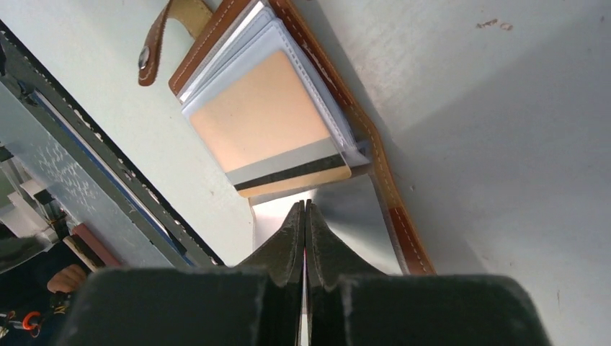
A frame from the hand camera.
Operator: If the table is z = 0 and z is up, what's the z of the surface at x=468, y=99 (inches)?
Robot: 0.0 inches
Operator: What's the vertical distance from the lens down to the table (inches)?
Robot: 3.9 inches
